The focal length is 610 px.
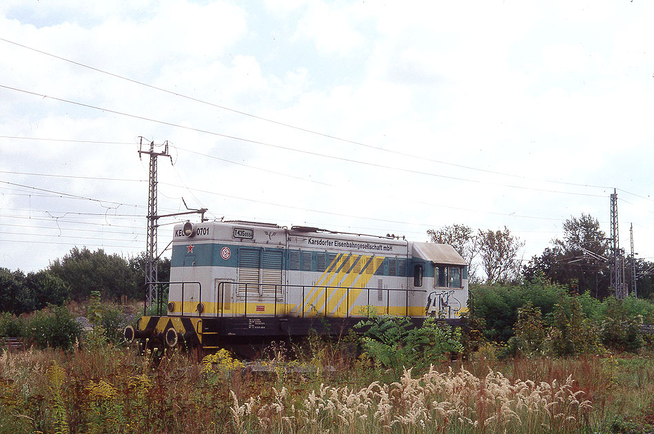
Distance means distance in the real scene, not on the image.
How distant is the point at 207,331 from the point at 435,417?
8.20 meters

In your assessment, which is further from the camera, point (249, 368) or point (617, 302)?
point (617, 302)

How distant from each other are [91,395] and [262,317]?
8.56m

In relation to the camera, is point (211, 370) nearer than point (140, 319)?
Yes

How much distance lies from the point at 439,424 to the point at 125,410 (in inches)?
138

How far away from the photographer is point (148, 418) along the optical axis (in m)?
6.43

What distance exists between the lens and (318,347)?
48.0 ft

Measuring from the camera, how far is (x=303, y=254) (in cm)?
1752

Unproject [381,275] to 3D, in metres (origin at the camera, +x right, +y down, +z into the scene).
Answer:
(1.71, 1.85, 19.14)

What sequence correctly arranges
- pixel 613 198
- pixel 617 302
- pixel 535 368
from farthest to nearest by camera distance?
1. pixel 613 198
2. pixel 617 302
3. pixel 535 368

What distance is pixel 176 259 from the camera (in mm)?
16719

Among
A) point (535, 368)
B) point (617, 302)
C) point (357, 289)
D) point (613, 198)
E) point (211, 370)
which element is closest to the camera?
point (211, 370)

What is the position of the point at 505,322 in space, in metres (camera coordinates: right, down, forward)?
(6.55, 3.88, 22.33)

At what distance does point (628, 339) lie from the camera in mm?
19688

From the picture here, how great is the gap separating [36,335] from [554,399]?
59.1 ft

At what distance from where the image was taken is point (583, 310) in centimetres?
2442

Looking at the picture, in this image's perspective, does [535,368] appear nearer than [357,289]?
Yes

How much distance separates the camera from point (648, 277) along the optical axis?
62062mm

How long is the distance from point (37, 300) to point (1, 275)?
11.0 feet

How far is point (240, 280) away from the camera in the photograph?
16.1 m

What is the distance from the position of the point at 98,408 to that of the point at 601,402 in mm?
6778

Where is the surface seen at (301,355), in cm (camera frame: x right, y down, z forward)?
(-53, 287, 1261)

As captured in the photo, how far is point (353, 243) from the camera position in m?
18.6
